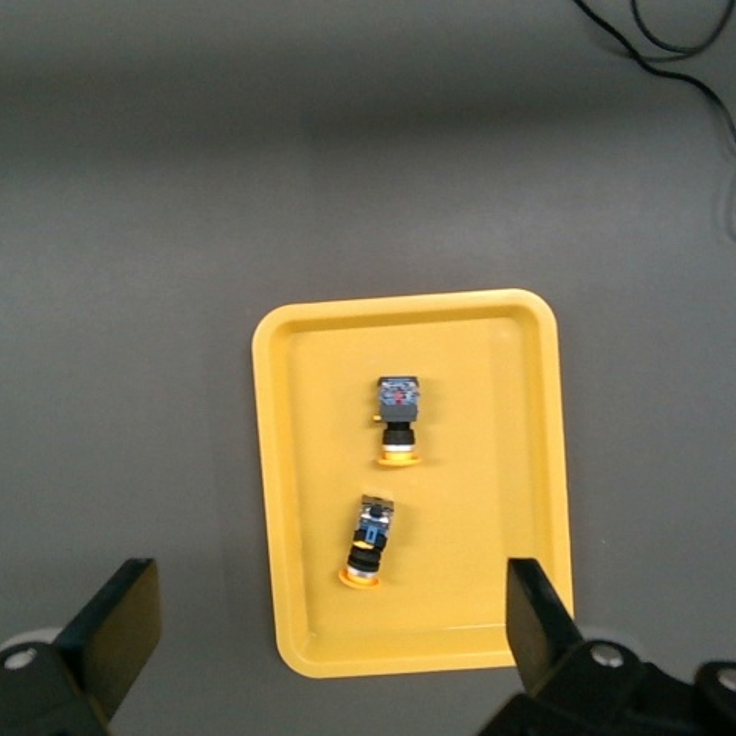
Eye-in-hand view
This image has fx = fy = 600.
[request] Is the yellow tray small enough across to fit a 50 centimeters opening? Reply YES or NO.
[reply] YES.
